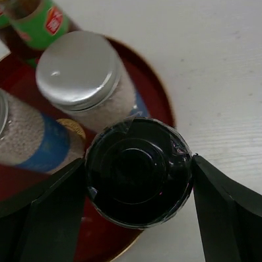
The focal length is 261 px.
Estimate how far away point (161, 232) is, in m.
0.281
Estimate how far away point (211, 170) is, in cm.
11.6
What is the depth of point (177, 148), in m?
0.133
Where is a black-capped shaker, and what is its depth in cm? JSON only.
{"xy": [134, 183], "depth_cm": 12.9}
